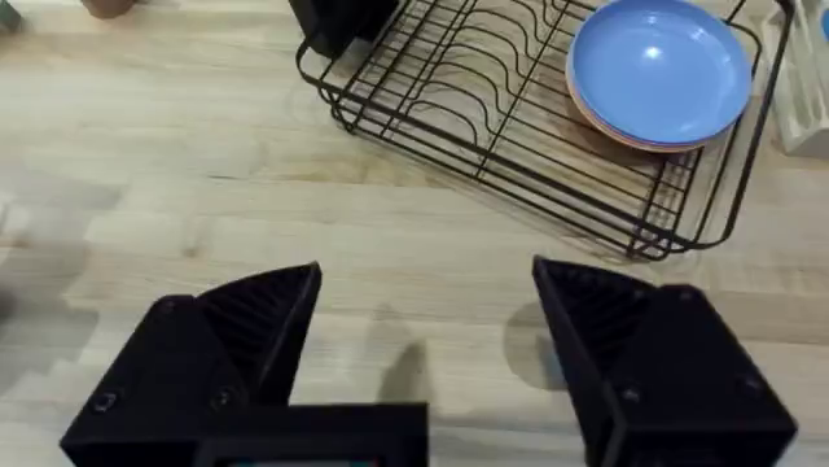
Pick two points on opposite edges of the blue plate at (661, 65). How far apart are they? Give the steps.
Real span ≈ 18.2 cm
Edge pixels: (566, 76), (751, 76)
Span in pixels = 751 - 566 = 185 px
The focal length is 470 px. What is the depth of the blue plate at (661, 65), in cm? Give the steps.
Distance = focal length * real span / span in pixels = 470 * 18.2 / 185 = 46.2 cm
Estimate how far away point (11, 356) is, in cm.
43.1
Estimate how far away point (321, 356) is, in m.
0.427
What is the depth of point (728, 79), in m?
0.478
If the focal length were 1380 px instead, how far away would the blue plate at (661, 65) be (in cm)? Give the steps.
Distance = focal length * real span / span in pixels = 1380 * 18.2 / 185 = 135.8 cm
